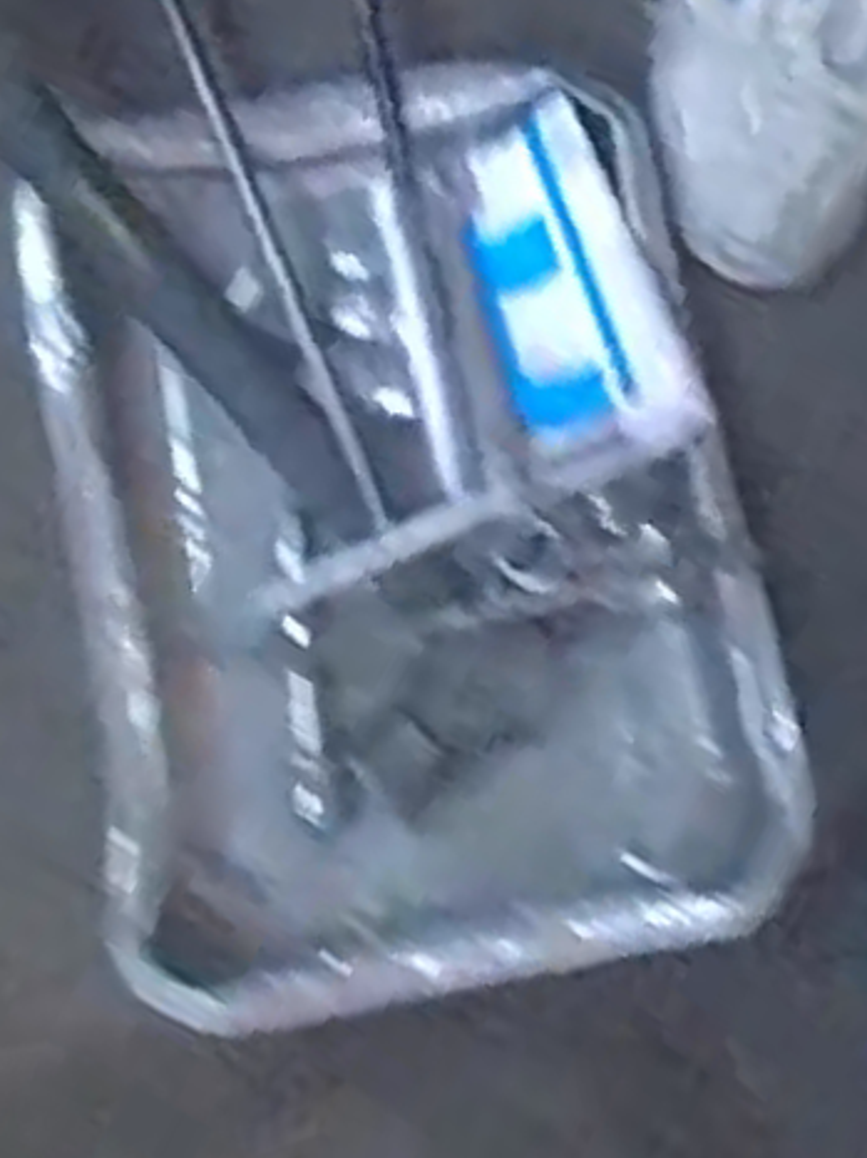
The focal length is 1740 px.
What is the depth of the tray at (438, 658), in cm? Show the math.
Opposite edges: (293, 88), (481, 992)
Actual size ≈ 35.9 cm
Size in the image = √((481 - 293)² + (992 - 88)²) = 923 px
Distance = focal length × actual size / size in the image = 1740 × 35.9 / 923 = 67.7 cm
